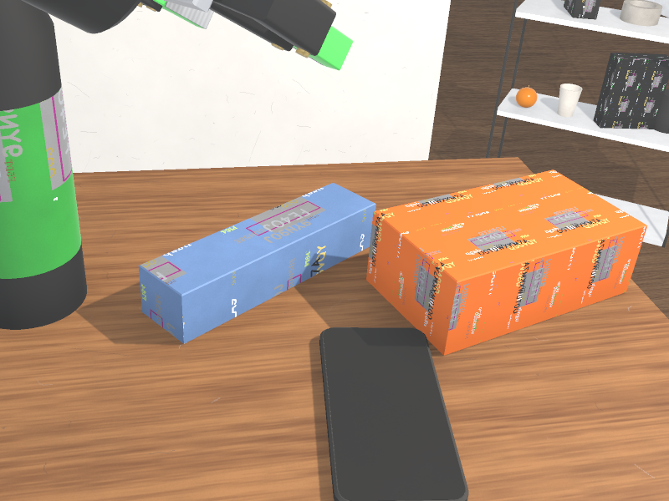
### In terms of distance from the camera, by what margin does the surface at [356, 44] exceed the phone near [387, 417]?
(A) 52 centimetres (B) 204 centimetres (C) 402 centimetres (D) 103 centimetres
(A)

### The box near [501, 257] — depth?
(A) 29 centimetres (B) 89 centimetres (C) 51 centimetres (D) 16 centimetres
(C)

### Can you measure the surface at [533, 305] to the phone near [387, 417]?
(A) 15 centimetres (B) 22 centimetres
(A)

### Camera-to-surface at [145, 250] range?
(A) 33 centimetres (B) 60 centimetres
(B)

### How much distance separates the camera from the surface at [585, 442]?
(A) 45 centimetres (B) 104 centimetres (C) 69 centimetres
(A)

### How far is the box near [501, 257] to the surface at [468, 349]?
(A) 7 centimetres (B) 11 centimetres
(A)

